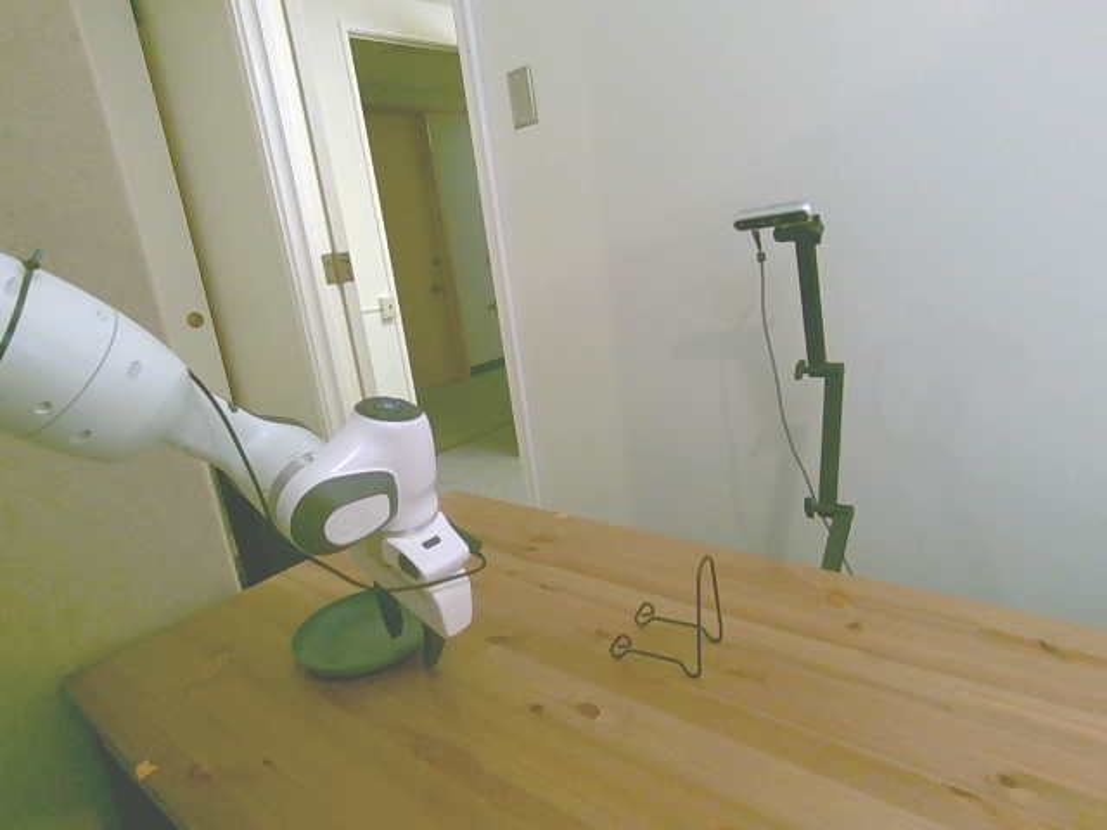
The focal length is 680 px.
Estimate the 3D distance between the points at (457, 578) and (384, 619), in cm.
19.2
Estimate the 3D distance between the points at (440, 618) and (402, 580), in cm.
7.4
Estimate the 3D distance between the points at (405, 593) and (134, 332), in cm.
42.0
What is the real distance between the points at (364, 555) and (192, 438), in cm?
26.8
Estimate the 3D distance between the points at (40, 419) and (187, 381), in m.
0.10
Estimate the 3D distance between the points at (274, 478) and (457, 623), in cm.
25.1
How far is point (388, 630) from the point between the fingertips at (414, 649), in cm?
4.2
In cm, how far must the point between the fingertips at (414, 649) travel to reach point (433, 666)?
4.8
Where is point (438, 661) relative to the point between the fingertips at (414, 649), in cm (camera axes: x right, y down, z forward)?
3.6, 0.4, -3.3
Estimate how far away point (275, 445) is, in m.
0.68
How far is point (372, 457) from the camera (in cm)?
66.3
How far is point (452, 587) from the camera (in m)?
0.73
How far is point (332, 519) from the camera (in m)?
0.63
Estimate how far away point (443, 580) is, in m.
0.73
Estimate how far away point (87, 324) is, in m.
0.45
